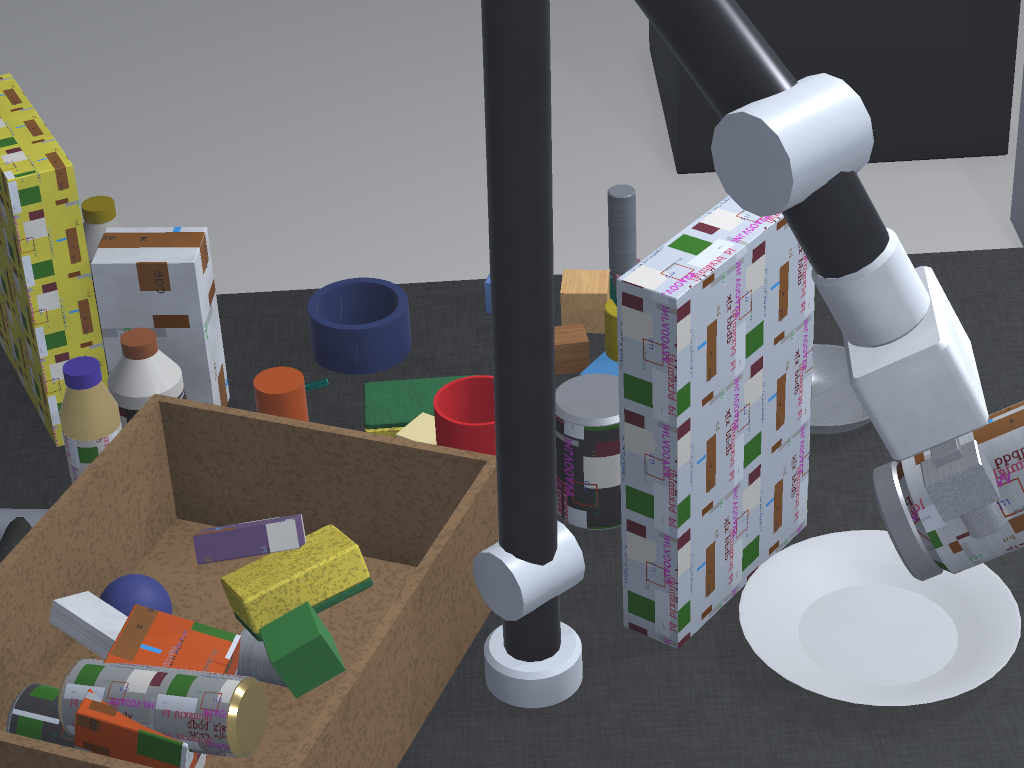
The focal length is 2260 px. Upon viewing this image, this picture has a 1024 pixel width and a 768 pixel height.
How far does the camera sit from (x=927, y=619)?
1719 mm

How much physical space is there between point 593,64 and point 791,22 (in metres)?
0.577

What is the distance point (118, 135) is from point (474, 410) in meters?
2.130

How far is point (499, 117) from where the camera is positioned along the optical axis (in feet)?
4.606

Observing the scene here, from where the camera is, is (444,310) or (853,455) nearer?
(853,455)

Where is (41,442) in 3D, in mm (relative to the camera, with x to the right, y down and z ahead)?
(-413, 51, 1981)

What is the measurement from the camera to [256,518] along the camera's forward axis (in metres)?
1.839

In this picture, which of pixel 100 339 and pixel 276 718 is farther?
pixel 100 339

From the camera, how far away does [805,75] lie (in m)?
3.539

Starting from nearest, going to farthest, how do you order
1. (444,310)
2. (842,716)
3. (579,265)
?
(842,716) < (444,310) < (579,265)

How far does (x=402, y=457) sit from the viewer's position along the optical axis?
1747mm

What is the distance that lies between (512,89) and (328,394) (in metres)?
0.684

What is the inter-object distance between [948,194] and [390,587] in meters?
1.971

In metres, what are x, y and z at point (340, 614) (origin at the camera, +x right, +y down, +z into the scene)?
(-0.133, 0.179, 1.756)

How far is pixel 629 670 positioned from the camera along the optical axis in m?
1.690

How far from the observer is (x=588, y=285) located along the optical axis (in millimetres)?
2082

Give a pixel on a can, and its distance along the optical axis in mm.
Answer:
(174, 703), 1470 mm

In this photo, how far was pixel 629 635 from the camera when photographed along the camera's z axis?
5.658 ft
